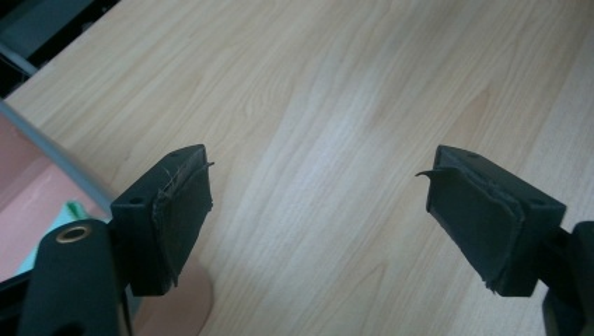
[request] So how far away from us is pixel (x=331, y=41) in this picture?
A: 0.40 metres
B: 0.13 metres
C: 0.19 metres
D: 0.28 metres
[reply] D: 0.28 metres
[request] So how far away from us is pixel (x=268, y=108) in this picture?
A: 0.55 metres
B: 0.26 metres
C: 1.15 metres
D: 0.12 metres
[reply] B: 0.26 metres
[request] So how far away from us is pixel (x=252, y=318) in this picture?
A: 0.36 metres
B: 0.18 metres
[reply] B: 0.18 metres
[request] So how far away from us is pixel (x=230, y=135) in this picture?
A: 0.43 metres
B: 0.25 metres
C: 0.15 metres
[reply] B: 0.25 metres
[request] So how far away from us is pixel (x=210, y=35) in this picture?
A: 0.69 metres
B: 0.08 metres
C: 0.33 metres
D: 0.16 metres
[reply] C: 0.33 metres
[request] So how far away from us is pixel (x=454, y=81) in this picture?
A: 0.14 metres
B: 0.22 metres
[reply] B: 0.22 metres
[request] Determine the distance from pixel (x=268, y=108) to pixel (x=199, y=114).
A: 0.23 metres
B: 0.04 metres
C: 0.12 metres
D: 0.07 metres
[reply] D: 0.07 metres
